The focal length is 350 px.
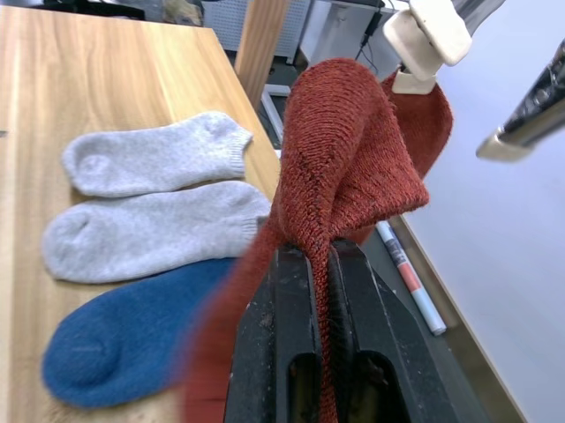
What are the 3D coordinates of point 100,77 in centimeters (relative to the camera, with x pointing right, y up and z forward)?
(-21.4, 15.4, 39.9)

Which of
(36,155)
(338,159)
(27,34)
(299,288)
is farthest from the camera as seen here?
(27,34)

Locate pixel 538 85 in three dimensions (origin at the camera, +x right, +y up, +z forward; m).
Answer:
(0.090, 0.044, 0.121)

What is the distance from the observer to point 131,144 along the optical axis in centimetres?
33.0

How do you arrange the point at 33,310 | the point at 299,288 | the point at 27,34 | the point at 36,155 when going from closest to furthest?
the point at 299,288 → the point at 33,310 → the point at 36,155 → the point at 27,34

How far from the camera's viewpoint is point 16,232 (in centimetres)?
26.2

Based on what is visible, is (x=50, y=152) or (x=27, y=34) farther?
(x=27, y=34)

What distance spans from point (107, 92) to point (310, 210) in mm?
385

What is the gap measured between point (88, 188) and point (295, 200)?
24.2cm

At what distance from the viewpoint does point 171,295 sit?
10.15 inches

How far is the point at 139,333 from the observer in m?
0.234

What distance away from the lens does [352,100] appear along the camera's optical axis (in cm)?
10.2

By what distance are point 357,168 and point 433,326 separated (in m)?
1.151

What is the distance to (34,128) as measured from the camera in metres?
0.328

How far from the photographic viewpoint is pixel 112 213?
280mm

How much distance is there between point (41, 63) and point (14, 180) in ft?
0.595

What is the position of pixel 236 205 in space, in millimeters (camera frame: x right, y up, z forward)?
(-45, 4, 330)

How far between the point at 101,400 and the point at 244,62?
42.9 cm

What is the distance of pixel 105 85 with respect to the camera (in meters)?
0.394

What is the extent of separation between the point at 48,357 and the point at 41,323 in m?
0.034

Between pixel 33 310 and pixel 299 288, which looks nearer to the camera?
pixel 299 288

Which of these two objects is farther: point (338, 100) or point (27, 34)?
point (27, 34)

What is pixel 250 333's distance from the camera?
0.215 feet
